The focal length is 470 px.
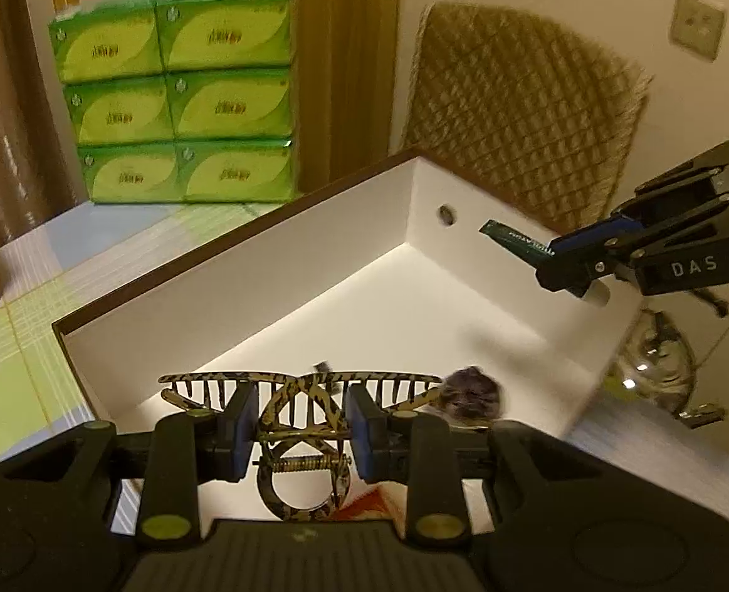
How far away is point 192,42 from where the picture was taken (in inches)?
15.21

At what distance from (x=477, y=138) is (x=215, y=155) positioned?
1.632ft

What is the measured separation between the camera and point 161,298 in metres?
0.29

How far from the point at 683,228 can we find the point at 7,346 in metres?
0.51

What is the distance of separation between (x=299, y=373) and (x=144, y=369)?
0.398ft

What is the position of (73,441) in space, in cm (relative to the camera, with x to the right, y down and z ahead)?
(-5.8, 3.0, 7.8)

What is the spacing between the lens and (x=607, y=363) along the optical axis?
356 mm

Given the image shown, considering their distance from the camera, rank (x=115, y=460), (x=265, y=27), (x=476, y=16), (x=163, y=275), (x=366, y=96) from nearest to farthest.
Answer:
(x=115, y=460) < (x=163, y=275) < (x=265, y=27) < (x=476, y=16) < (x=366, y=96)

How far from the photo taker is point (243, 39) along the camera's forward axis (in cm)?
39.0

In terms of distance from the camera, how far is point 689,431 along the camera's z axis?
342mm

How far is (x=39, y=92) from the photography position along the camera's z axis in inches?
39.02

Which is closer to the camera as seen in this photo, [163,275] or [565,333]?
[163,275]

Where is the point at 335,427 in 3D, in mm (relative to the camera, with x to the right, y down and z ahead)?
(-8, 40, 138)

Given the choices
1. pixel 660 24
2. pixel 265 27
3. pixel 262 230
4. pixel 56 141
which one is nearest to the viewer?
pixel 262 230

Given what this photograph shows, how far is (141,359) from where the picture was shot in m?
0.30

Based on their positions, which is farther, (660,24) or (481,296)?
(660,24)

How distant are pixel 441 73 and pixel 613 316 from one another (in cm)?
59.6

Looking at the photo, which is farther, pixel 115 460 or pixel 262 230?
pixel 262 230

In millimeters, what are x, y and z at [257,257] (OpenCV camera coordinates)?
(-78, -28, 335)

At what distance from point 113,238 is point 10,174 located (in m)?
0.97

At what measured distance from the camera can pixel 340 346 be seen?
389 millimetres

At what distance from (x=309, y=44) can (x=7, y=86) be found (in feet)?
2.96

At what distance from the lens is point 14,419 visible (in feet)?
0.98
